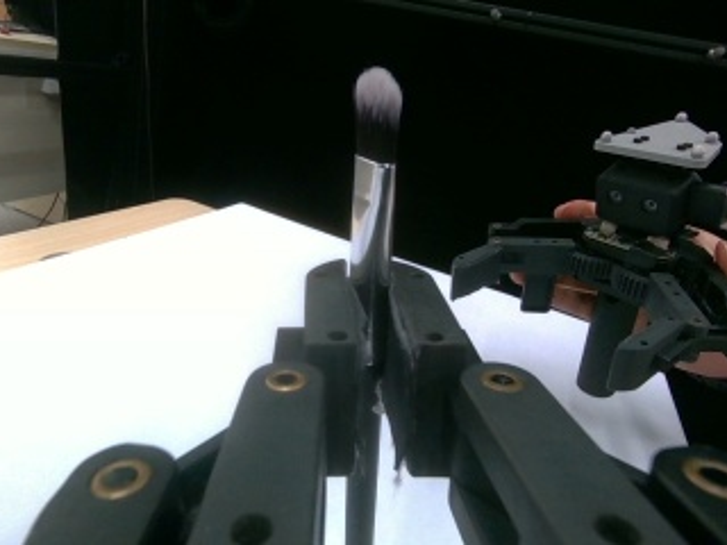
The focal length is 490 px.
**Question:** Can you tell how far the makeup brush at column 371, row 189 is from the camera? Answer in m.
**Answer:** From the viewpoint of this photo, the makeup brush at column 371, row 189 is 0.088m away.

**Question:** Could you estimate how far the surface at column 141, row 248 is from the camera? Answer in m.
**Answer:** The distance from the camera to the surface at column 141, row 248 comes out to 0.449m.

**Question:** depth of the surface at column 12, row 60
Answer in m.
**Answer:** The photo places the surface at column 12, row 60 at a depth of 0.997m.

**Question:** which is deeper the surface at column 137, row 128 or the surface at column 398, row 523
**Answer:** Of the surface at column 137, row 128 and the surface at column 398, row 523, the one farther from the camera is the surface at column 137, row 128.

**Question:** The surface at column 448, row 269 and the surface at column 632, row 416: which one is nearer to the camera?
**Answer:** When the surface at column 448, row 269 and the surface at column 632, row 416 are compared by distance to the camera, the closer is the surface at column 632, row 416.

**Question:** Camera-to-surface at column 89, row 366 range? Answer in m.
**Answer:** The camera sees the surface at column 89, row 366 at a depth of 0.285m.

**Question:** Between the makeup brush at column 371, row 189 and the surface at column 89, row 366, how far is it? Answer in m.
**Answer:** The makeup brush at column 371, row 189 lies at a distance from the surface at column 89, row 366 of about 0.269m.

